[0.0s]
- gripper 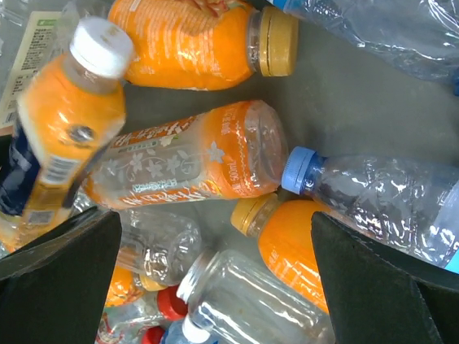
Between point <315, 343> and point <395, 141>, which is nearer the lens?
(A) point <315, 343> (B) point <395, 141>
B
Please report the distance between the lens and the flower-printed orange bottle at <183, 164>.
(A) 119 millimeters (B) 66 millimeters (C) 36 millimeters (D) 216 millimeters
D
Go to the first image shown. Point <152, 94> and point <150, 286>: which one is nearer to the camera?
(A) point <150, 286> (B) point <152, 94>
B
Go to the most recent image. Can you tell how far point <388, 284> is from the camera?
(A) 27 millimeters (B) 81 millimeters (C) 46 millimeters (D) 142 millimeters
B
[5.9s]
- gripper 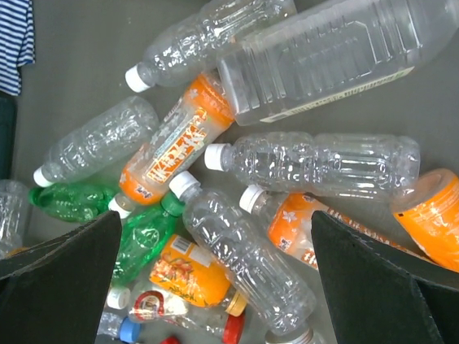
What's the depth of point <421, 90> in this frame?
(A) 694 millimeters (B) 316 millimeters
B
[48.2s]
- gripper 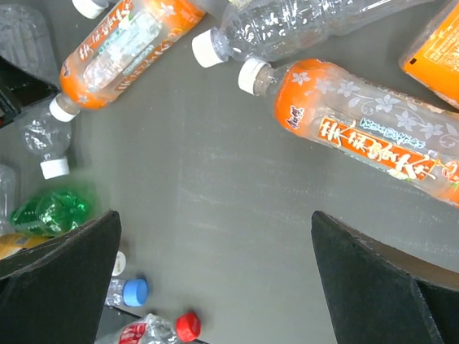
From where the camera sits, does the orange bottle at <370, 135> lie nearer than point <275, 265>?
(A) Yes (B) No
A
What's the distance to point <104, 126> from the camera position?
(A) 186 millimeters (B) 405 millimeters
B
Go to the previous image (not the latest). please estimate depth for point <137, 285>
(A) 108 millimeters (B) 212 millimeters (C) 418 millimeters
C
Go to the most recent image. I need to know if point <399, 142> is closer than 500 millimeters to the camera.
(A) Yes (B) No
A
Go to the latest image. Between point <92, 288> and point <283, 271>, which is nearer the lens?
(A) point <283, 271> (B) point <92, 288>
B
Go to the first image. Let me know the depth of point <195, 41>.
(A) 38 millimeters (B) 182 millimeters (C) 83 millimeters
B
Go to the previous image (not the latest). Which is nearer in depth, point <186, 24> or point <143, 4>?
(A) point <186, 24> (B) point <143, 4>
A
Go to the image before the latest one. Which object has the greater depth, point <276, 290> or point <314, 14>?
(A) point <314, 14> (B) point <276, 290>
B
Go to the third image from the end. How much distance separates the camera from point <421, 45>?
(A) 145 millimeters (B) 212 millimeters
A
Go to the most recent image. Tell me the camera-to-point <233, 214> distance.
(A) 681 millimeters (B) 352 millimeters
B
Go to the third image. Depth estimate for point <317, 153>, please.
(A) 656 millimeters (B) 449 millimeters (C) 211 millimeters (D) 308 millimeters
D
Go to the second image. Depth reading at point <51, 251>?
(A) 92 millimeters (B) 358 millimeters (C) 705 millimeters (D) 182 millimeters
A
